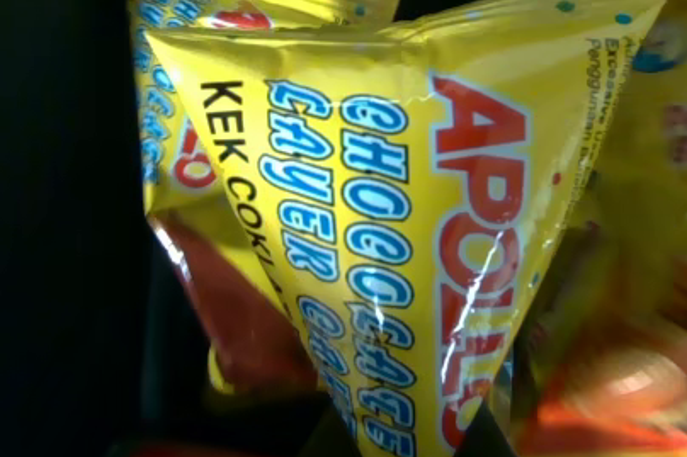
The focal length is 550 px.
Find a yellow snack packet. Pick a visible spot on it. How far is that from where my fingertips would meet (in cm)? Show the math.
Where the fingertips would meet: pixel (399, 376), depth: about 9.5 cm
Yellow snack packet: pixel (422, 123), depth: about 5.8 cm
Ahead = object depth - fingertip depth = 5.8 - 9.5 = -3.7 cm
Right of the fingertips: about 0.3 cm
Down from the fingertips: about -4.0 cm
Total distance = sqrt(ahead^2 + right^2 + down^2) = sqrt((-3.7)^2 + 0.3^2 + (-4.0)^2) = 5.5 cm
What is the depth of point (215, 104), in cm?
6.2
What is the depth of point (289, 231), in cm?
6.3
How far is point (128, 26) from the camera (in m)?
0.103
